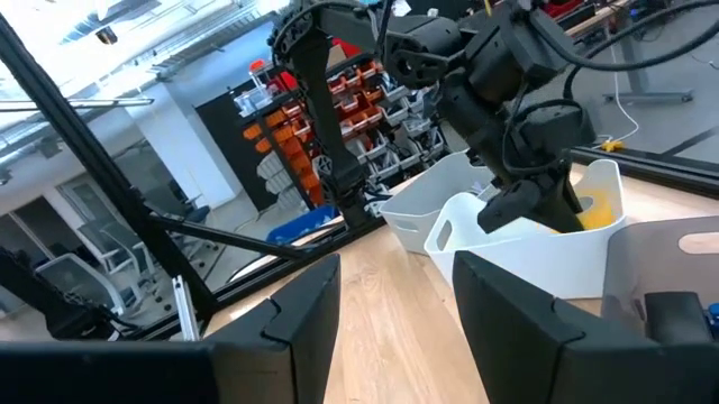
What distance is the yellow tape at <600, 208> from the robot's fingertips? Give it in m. 0.377 m
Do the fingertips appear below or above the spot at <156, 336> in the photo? above
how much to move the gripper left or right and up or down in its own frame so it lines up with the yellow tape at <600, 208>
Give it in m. 0.250 m to the right, 0.085 m down
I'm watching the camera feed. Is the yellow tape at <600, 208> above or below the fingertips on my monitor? above
